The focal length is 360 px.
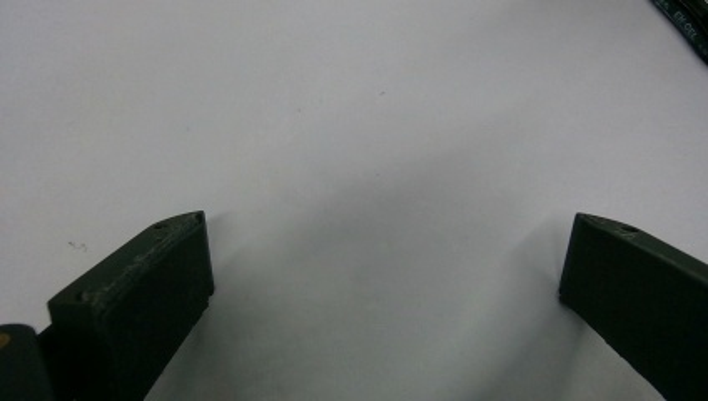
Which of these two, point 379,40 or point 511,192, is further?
point 379,40

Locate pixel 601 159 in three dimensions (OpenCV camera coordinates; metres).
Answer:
(0.080, -0.013, 0.115)

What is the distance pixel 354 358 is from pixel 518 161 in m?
0.078

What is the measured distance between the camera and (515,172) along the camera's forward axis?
0.114 metres

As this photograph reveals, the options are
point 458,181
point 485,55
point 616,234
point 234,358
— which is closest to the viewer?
point 616,234

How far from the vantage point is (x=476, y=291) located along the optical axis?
9.8 cm

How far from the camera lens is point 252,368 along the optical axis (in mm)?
90

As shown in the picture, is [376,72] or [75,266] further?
[376,72]

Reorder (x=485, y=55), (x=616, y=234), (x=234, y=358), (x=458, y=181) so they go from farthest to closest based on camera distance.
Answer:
(x=485, y=55)
(x=458, y=181)
(x=234, y=358)
(x=616, y=234)

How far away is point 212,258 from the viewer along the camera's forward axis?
0.337ft

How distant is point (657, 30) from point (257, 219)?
16.7cm

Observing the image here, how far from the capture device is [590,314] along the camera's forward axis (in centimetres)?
7.4

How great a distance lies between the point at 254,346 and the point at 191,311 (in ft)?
0.071

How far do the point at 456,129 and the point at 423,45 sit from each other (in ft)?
0.131

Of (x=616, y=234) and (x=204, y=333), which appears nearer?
(x=616, y=234)

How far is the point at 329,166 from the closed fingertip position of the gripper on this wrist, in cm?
2.5

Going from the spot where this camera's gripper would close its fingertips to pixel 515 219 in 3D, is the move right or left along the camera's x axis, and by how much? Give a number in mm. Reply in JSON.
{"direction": "right", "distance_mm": 38}

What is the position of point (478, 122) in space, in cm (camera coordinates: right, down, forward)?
(4.2, -2.6, 12.2)

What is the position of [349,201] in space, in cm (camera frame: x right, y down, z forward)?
(-0.1, 0.0, 11.0)

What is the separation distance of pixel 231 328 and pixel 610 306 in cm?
8.6

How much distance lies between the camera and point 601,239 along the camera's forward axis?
0.071m

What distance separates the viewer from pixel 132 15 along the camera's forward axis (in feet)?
0.482

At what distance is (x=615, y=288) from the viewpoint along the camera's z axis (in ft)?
0.224

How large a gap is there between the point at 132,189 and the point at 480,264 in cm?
10.7

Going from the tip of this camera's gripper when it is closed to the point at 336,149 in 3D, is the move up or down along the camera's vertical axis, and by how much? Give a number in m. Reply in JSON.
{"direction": "up", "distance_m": 0.024}

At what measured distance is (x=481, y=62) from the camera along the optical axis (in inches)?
5.28

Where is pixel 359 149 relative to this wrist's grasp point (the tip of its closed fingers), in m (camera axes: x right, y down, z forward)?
(-0.008, -0.024, 0.005)
